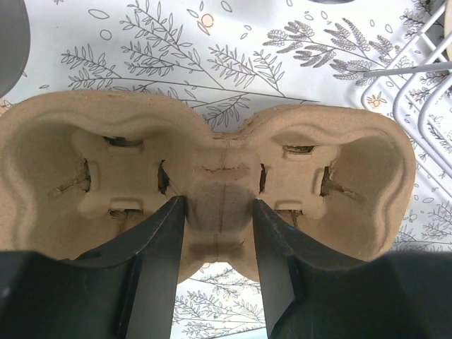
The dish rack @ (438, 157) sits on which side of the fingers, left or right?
Right
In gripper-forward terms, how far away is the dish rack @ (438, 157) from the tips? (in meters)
0.073 meters
